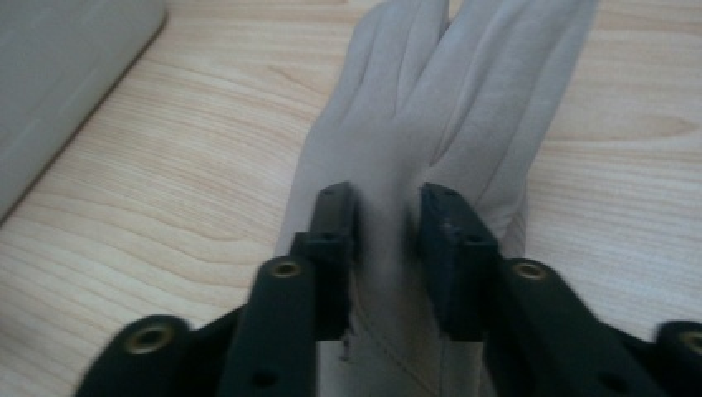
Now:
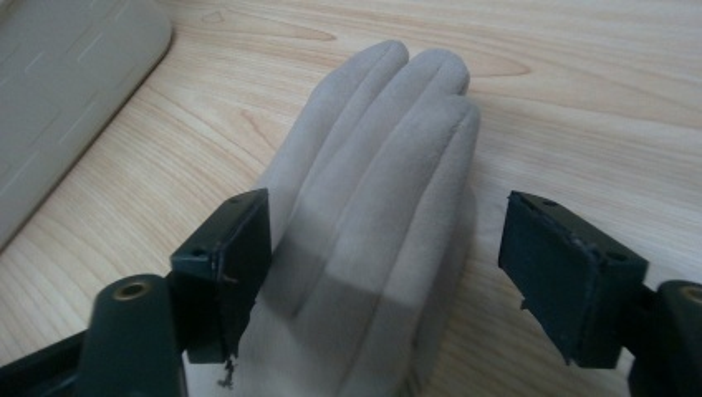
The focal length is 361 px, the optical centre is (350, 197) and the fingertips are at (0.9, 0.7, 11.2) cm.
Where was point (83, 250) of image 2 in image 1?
[113, 214]
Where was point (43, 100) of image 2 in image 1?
[47, 60]
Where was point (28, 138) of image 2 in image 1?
[29, 101]
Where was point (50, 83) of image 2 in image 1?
[54, 43]
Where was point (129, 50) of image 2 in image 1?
[130, 20]
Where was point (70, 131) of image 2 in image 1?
[70, 99]
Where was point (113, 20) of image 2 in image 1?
out of view
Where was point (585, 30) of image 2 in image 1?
out of view
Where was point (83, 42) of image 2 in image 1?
[88, 4]
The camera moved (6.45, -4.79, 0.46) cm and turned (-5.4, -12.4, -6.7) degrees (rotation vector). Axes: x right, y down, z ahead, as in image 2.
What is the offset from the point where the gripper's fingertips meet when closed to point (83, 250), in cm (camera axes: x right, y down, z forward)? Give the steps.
In image 1: (113, 214)
Lens distortion: small
With the camera's turn undone = (113, 214) rotated by (5.4, 12.4, 6.7) degrees = (213, 159)
Disparity in x = 213 − 83 = 130 px
Pixels from centre = 213 − 350 = -137 px
Depth = (focal length × move right − pixels from centre × move ahead) / disparity = (361 × 6.45 − (-137) × 0.46) / 130 = (2328.45 − (-63.02)) / 130 = 2391.47 / 130 = 18.4 cm
Right of the camera = (x − centre x) × depth / focal length = (83 − 350) × 18.4 / 361 = -13.6 cm
Down from the camera = (y − centre y) × depth / focal length = (250 − 197) × 18.4 / 361 = 2.7 cm
Offset = (right, down, depth) − fingertips = (-13.6, 2.7, 18.4) − (0.9, 0.7, 11.2) = (-14.5, 2.0, 7.2) cm
Would the fingertips close on that exact spot? no
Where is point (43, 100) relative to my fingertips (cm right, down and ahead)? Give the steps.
In image 1: (47, 60)
Lens distortion: small
With the camera's turn undone = (47, 60) rotated by (5.4, 12.4, 6.7) degrees = (169, 14)
Disparity in x = 169 − 43 = 126 px
Pixels from centre = 169 − 350 = -181 px
Depth = (focal length × move right − pixels from centre × move ahead) / disparity = (361 × 6.45 − (-181) × 0.46) / 126 = (2328.45 − (-83.26)) / 126 = 2411.71 / 126 = 19.1 cm
Right of the camera ≈ -16.4 cm
Down from the camera ≈ -5.2 cm
Offset = (right, down, depth) − fingertips = (-16.4, -5.2, 19.1) − (0.9, 0.7, 11.2) = (-17.3, -5.9, 7.9) cm
Would the fingertips close on that exact spot? no
